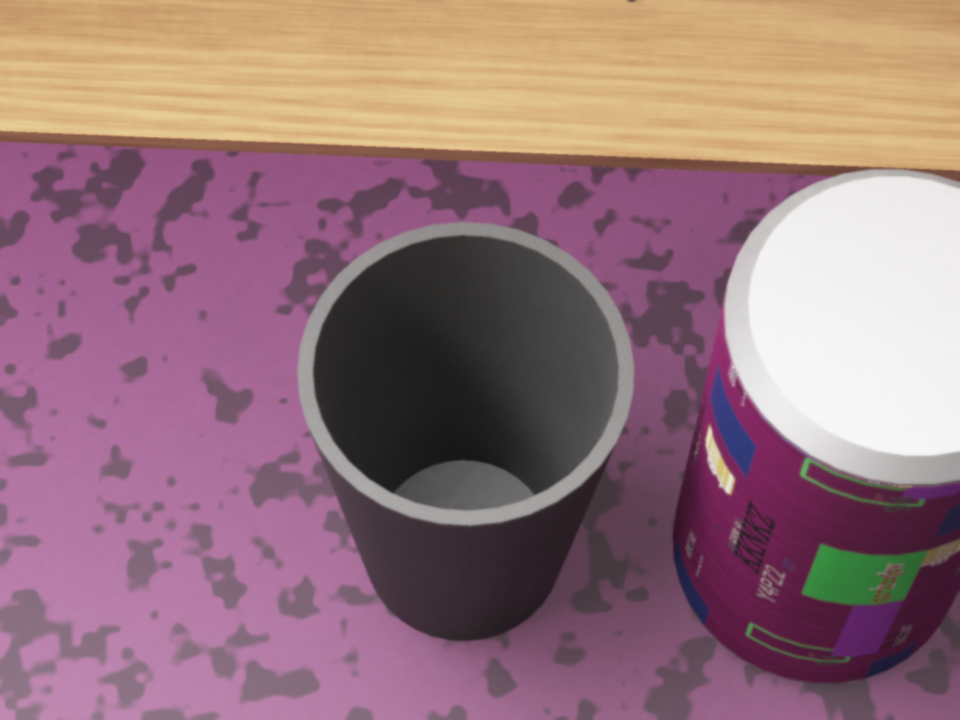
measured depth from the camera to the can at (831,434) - 421 mm
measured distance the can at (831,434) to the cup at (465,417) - 127 mm
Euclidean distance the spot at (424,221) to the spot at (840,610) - 157 mm
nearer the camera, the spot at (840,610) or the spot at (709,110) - the spot at (840,610)
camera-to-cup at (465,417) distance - 529 mm
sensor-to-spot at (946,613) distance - 521 mm
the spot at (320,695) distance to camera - 525 mm
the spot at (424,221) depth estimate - 579 mm
